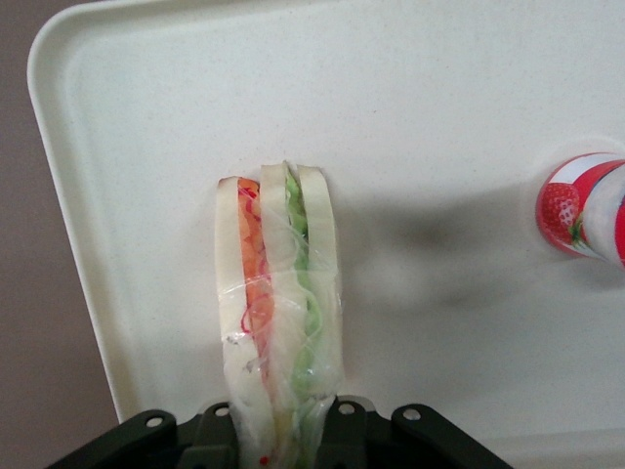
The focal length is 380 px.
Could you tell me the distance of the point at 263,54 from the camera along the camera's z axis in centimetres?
17.2

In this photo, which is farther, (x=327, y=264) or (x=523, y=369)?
(x=523, y=369)

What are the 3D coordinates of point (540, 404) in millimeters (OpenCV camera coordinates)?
(125, 91, 209)

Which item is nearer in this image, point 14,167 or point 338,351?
point 338,351

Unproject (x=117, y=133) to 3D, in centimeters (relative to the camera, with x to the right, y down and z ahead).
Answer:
(-9.5, -5.1, 18.1)

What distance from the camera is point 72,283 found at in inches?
8.03

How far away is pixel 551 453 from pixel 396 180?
0.18 m

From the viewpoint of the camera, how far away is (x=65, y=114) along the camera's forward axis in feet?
0.59

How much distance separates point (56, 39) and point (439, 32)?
174 millimetres

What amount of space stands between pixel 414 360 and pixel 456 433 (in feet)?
0.34

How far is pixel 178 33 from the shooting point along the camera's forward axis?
17.0cm

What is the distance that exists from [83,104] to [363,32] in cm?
13.5

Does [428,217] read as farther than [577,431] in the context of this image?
No

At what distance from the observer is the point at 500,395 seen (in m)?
0.20

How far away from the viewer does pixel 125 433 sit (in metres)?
0.10

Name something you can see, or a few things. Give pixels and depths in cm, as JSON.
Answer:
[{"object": "tray", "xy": [439, 117], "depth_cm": 17.6}, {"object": "sandwich", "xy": [278, 293], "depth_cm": 12.9}, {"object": "cup", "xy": [583, 207], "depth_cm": 14.5}]

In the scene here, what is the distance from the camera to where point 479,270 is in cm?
19.1

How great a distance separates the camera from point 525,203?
0.596 ft
